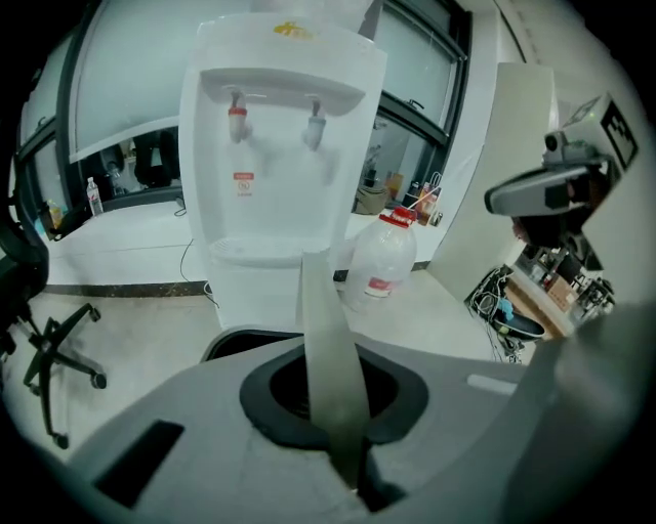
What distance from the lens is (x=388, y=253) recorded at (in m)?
0.548

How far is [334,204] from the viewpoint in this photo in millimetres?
287

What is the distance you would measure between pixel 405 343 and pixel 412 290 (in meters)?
0.428

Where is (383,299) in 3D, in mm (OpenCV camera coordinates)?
(258, 193, 684)

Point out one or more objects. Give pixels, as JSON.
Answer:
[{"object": "handle", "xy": [326, 328]}]

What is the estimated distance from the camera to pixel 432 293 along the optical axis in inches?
38.45

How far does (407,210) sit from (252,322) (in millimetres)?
669

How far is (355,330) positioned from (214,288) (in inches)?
23.29

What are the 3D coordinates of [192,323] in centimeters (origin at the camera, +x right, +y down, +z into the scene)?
(-58.8, 28.5, 50.9)

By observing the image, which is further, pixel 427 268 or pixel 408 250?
pixel 427 268

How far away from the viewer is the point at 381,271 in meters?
0.579

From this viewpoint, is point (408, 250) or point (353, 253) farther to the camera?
point (353, 253)

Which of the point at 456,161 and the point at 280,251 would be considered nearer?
the point at 280,251

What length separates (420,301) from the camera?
35.07 inches

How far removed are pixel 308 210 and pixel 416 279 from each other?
3.541 ft

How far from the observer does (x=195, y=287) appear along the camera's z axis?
589 mm

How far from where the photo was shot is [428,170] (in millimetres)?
1078

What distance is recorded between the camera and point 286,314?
1.425 feet
